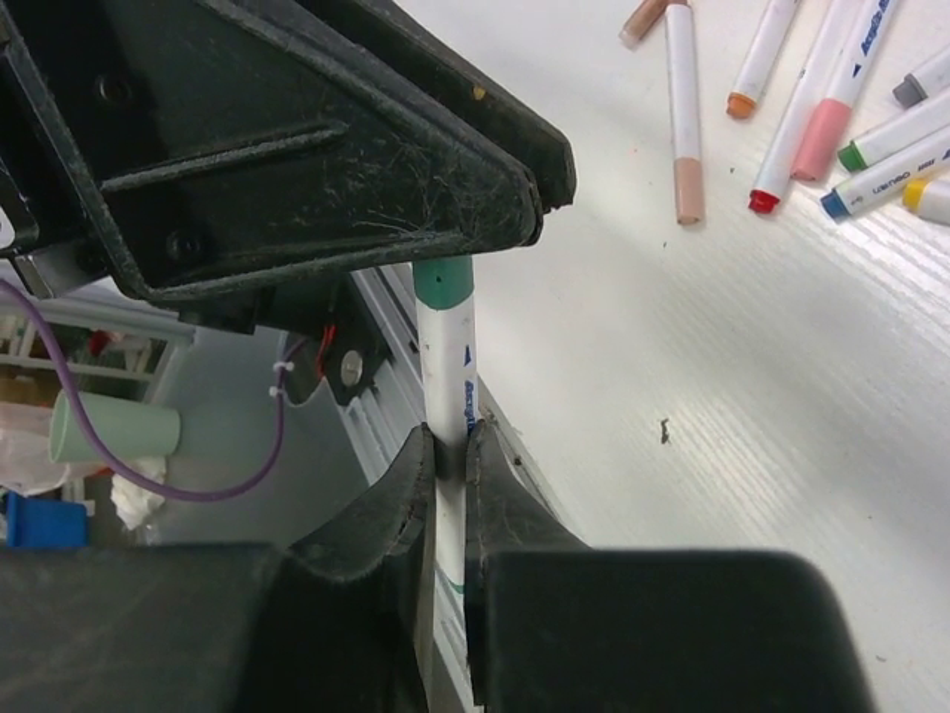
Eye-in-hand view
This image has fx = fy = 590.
Input: From the fingertips, how far forward (along the gripper axis) is the white pen at column 750, row 85? Report lengths in centimetres. Number only.
Output: 18.4
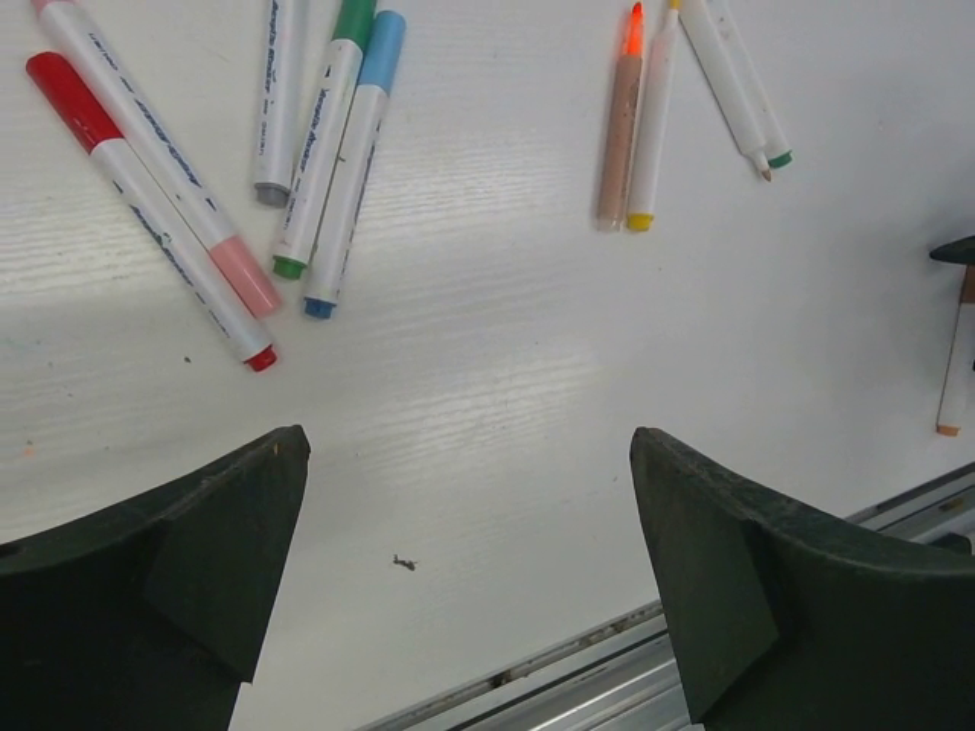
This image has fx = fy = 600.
Input: From the fingertips, how far forward (along the gripper axis) is the yellow cap at column 637, row 221? Report lengths in centimetres. Number only.
Output: 15.7
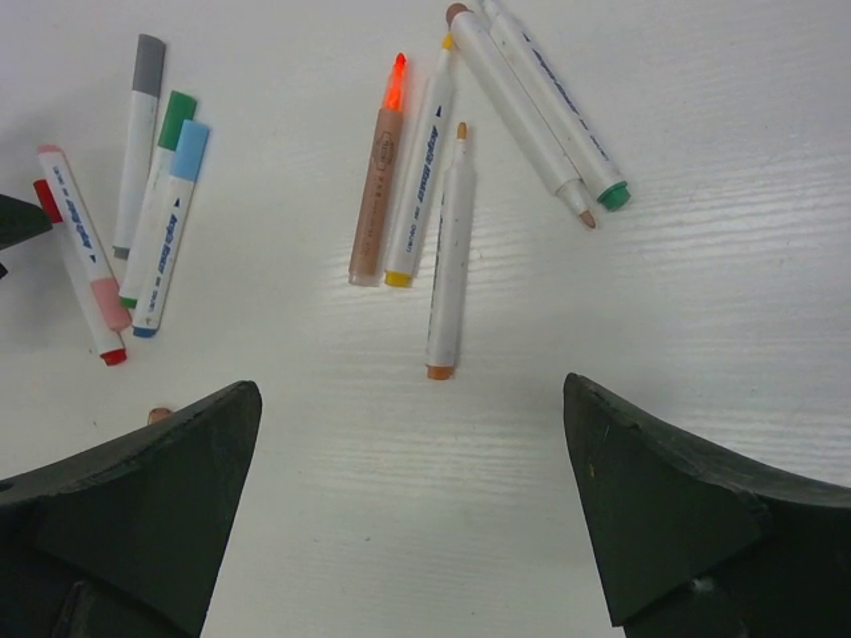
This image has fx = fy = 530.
Input: From the fingertips, how far forward (along the gripper axis) is the orange pen at column 364, row 271? Report lengths in centimetres. Number only.
Output: 9.3
